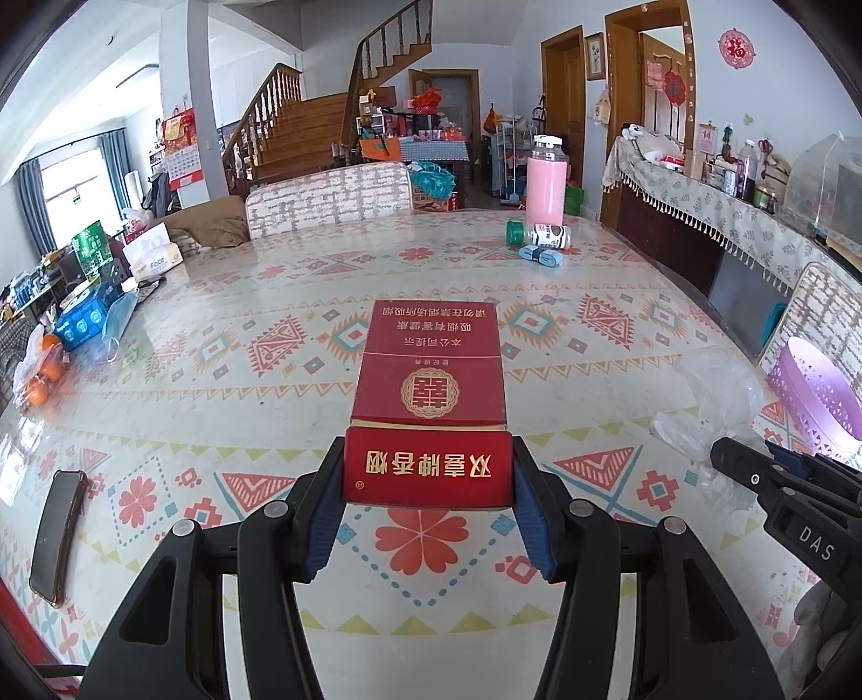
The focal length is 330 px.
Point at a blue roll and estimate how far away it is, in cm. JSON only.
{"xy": [541, 254], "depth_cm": 44.7}
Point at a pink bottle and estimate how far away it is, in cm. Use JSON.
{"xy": [544, 186], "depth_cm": 47.7}
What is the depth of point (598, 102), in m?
1.84
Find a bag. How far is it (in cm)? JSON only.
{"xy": [710, 398], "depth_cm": 23.2}
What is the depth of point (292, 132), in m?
3.16
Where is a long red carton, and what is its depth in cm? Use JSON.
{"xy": [428, 377], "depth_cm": 12.2}
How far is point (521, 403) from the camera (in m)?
0.26
